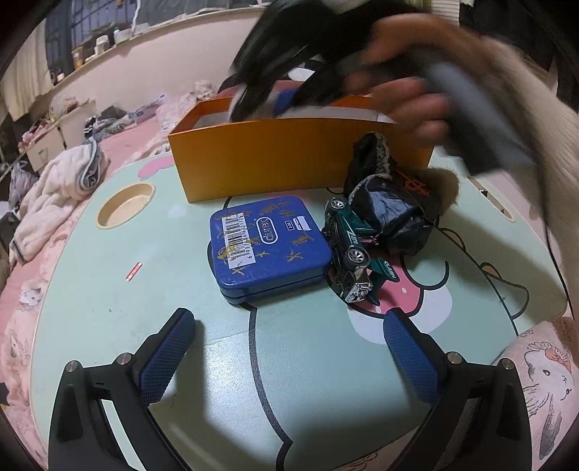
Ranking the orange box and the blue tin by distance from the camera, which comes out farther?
the orange box

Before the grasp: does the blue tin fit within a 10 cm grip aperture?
yes

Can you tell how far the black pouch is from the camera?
12.7 cm

